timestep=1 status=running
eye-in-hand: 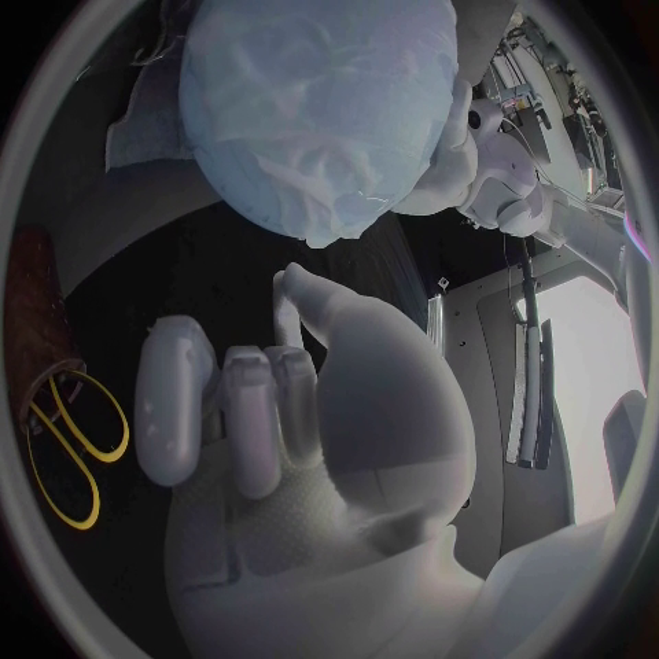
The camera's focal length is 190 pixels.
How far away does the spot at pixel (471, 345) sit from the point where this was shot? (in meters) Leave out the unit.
1.51
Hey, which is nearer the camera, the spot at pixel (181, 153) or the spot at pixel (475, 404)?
spot at pixel (181, 153)
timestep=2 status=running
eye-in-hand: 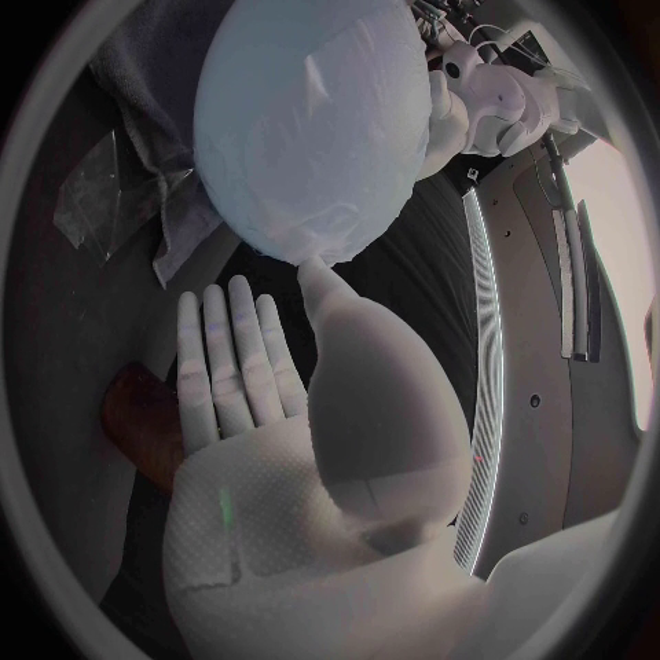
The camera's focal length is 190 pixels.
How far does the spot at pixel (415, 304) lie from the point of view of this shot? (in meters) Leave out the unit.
0.90
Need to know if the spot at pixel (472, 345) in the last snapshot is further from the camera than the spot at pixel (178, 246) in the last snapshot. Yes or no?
yes
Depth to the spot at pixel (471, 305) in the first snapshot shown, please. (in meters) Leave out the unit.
1.85
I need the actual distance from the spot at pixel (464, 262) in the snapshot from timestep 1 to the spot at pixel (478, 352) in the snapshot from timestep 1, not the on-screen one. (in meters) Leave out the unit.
1.20
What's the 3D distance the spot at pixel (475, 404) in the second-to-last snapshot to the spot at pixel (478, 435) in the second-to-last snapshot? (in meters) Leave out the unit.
0.24
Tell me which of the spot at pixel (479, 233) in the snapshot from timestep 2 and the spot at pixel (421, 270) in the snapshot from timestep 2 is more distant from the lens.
spot at pixel (479, 233) in the snapshot from timestep 2
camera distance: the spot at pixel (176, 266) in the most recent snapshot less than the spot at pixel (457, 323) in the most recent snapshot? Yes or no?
yes
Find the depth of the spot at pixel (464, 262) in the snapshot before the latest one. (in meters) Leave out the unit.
2.05
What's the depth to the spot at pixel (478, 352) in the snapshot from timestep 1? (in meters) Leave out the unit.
1.39
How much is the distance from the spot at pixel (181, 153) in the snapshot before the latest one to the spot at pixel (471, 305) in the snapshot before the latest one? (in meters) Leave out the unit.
2.62
